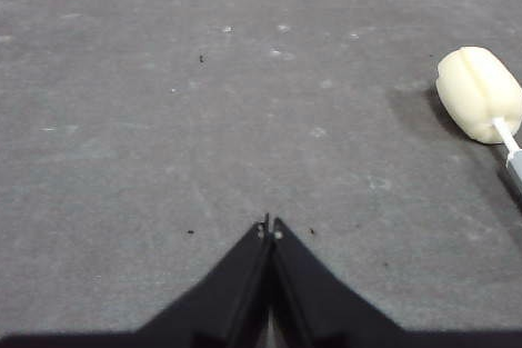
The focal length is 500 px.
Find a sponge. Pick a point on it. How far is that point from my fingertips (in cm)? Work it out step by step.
Where the fingertips would meet: at (269, 235), depth ≈ 13.3 cm
Sponge: at (479, 92), depth ≈ 36.3 cm
Forward = object depth − fingertip depth = 36.3 − 13.3 = 23.0 cm
Right of the fingertips ≈ 15.0 cm
Down from the fingertips ≈ -5.6 cm
Distance = √(forward² + right² + down²) = √(23.0² + 15.0² + (-5.6)²) = 28.0 cm
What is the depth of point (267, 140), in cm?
38.0
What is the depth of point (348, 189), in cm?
33.2
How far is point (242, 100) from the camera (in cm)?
43.0
